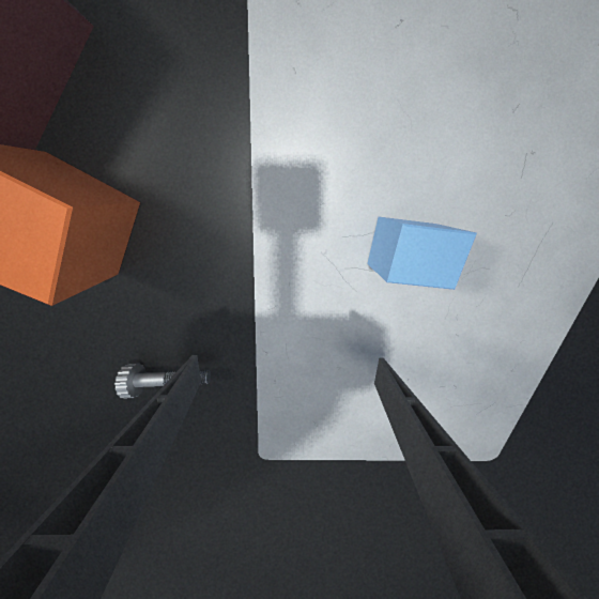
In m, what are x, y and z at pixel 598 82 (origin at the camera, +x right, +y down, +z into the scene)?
(0.183, -0.133, 0.151)

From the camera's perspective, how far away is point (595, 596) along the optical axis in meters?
0.471

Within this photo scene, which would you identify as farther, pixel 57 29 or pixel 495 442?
pixel 495 442

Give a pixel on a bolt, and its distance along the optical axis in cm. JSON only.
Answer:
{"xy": [137, 380], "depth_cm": 21.0}

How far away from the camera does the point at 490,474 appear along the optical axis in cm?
30.8

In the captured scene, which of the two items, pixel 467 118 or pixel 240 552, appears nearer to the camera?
pixel 467 118

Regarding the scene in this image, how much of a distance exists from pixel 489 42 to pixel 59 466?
1.737ft

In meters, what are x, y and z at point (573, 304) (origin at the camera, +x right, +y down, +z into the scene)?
(0.237, 0.004, 0.213)

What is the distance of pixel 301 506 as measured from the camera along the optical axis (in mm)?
325

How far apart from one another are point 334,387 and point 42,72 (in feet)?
0.956

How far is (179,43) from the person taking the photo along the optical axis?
0.139 m

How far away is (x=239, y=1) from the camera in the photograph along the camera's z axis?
13.3 cm

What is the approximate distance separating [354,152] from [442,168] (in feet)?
0.202

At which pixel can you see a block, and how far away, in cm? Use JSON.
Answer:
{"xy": [419, 252], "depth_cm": 14.4}

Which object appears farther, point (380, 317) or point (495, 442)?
point (495, 442)

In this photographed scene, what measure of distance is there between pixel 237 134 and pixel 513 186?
0.632 ft

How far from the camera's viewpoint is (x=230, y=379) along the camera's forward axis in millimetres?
237

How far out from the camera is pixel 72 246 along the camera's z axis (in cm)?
13.1

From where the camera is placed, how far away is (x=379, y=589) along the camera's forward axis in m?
0.433
